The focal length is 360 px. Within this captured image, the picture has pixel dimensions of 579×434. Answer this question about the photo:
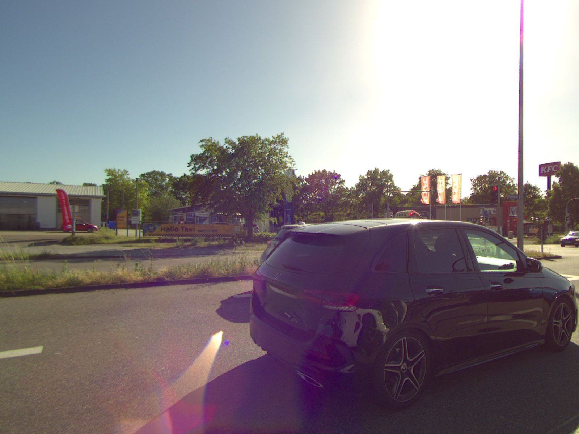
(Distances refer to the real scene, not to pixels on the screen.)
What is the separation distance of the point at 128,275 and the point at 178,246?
53.5 feet

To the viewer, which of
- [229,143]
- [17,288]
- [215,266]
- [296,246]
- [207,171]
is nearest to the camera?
[296,246]

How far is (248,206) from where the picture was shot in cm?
2776

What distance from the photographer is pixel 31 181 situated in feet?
178

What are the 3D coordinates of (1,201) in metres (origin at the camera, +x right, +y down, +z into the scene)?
(-36.20, -1.84, 46.24)

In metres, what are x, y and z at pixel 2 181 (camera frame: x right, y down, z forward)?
(-40.61, -4.86, 52.10)

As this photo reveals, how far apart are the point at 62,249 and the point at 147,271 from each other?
1563 centimetres

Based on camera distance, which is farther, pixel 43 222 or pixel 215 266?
pixel 43 222

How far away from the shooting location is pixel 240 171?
1072 inches

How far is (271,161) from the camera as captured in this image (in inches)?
1104

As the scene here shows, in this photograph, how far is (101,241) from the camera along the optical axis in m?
26.1

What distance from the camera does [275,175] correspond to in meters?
28.9

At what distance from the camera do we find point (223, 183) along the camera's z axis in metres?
28.8

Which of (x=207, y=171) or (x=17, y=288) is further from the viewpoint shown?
(x=207, y=171)

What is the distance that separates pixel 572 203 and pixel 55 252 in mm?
63311

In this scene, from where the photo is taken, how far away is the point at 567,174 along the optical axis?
52515 millimetres

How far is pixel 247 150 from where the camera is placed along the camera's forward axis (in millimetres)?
28809

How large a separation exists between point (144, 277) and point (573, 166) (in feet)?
209

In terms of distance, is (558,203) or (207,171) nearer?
(207,171)

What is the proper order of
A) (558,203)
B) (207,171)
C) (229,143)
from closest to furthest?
(207,171)
(229,143)
(558,203)

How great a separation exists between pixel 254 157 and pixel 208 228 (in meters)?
8.83

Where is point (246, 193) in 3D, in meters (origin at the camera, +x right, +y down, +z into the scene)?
(-3.16, -1.65, 26.46)

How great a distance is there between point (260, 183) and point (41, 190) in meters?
36.2
